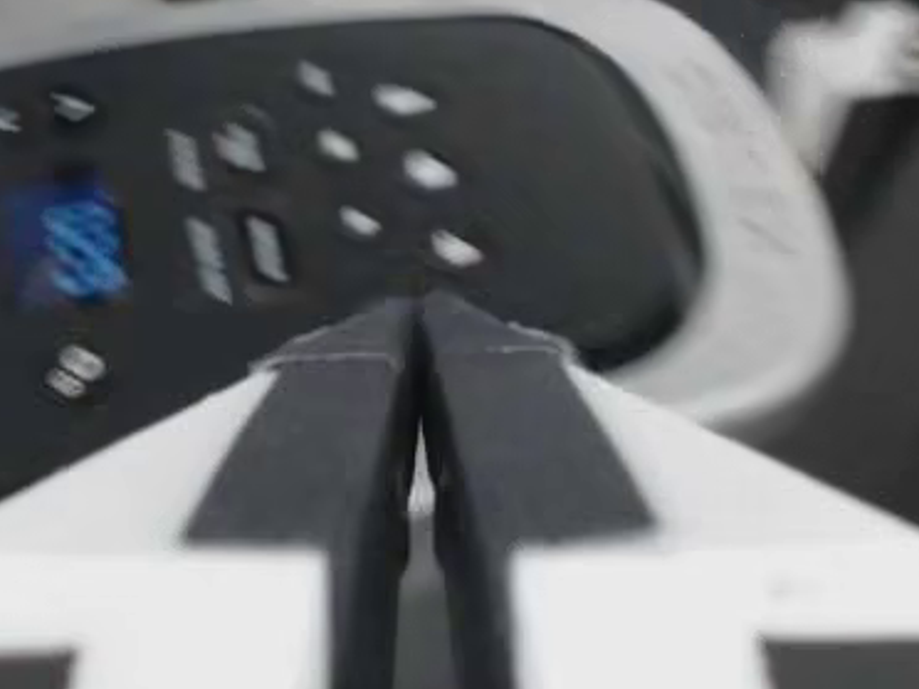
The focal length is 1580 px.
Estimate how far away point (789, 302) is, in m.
0.252
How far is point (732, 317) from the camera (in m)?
0.250
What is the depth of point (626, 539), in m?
0.070
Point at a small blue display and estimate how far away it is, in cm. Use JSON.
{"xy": [65, 223], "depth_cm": 24.8}
